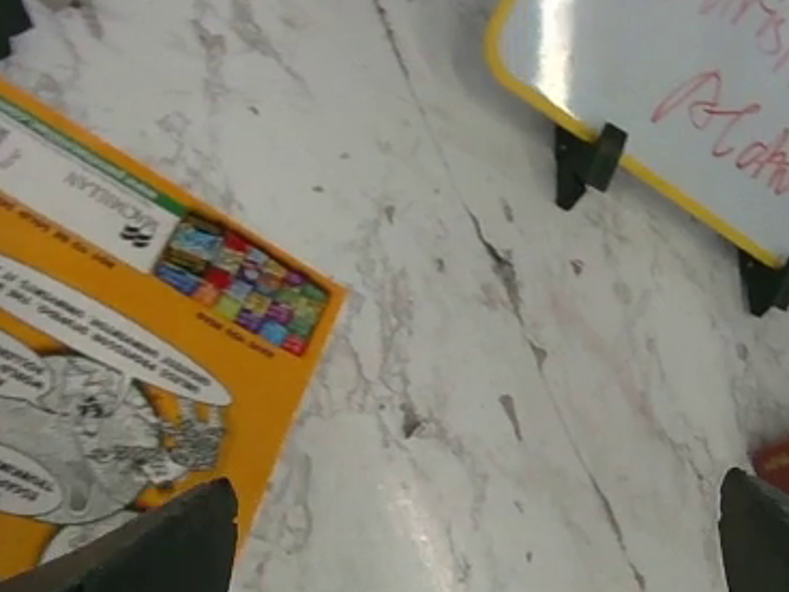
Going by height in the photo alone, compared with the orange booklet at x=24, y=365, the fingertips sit lower.
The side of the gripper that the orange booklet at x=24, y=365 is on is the left.
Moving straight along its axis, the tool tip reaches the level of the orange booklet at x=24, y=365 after 2.6 in.
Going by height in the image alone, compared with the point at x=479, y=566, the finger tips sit higher.
